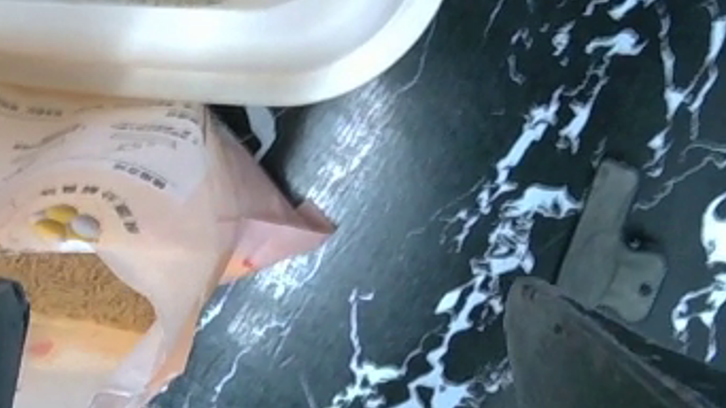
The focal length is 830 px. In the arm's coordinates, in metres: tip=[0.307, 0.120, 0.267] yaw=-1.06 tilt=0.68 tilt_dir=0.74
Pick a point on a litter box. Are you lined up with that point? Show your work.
Litter box: at (122, 41)
Where the gripper would land if lowered straight down: (374, 119)
Error right in the image ≈ -0.080 m
Error up in the image ≈ 0.041 m
Image right, in the arm's axes = (cos(yaw), sin(yaw)) = (cos(-1.06), sin(-1.06)) = (0.489, -0.872)
Image up, in the arm's axes = (-sin(yaw), cos(yaw)) = (0.872, 0.489)
Move = error right × image right + error up × image up = -0.080 × (0.489, -0.872) + 0.041 × (0.872, 0.489) = (-0.003, 0.090) m
New position = tip + move = (0.307, 0.120) + (-0.003, 0.090) = (0.304, 0.210) m
Distance to move = √((-0.003)² + 0.090²) = 0.090 m
Lined up (within 0.02 m)? 0.090 ≥ 0.02, so no
